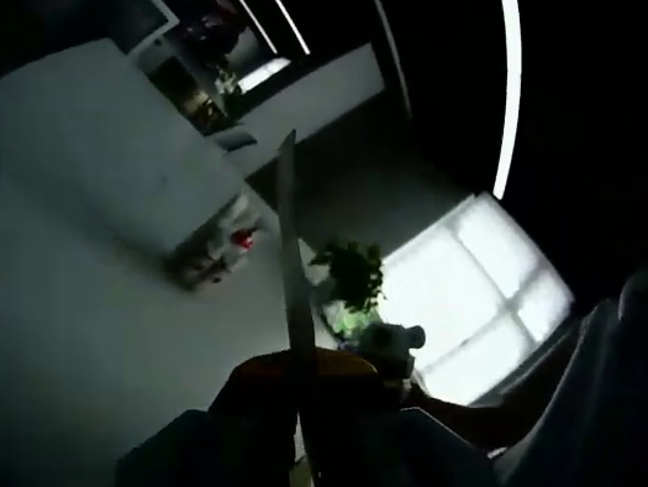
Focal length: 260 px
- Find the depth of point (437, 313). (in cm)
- 240.6cm
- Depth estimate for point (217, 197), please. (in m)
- 0.778m
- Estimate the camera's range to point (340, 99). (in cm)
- 284.5cm
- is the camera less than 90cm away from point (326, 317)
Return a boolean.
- false
